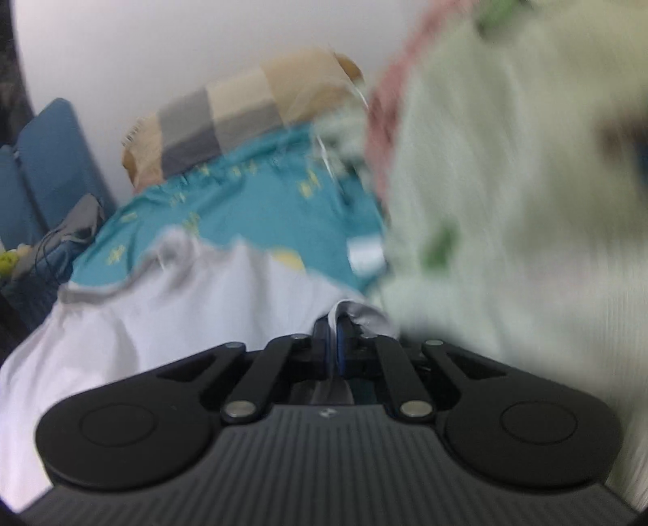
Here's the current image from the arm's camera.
Query: I'd like the distance from the camera to the T-shirt near <210, 291>. (Unit: inches) Digits only.
Result: 9.4
Query: Find the real distance, not the image one, between point <230, 207> and point <310, 200>. (Unit: inches) Digits only.
Result: 5.1
